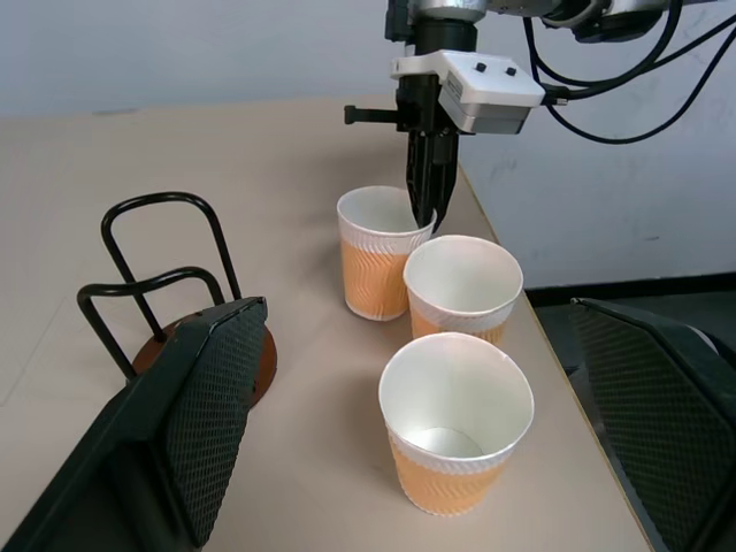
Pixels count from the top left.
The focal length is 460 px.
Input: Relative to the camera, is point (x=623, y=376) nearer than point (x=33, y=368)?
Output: yep
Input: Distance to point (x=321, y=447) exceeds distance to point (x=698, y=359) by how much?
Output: Looks like 0.211 metres.
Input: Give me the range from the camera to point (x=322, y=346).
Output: Its depth is about 0.338 metres.
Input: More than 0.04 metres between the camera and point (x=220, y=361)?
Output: yep
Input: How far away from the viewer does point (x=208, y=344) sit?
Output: It's about 0.073 metres away.
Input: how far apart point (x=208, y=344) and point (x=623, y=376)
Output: 0.074 metres or so.
